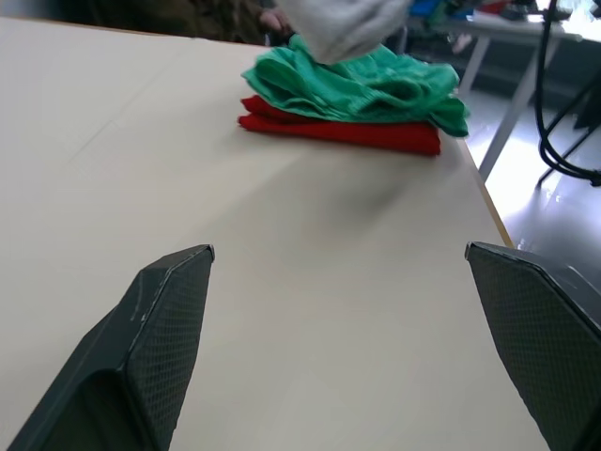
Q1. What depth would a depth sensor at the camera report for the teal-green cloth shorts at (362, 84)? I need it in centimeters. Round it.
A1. Approximately 37 cm

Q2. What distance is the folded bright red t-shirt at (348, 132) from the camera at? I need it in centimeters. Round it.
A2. Approximately 36 cm

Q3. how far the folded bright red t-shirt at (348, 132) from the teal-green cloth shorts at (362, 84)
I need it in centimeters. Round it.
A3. Approximately 5 cm

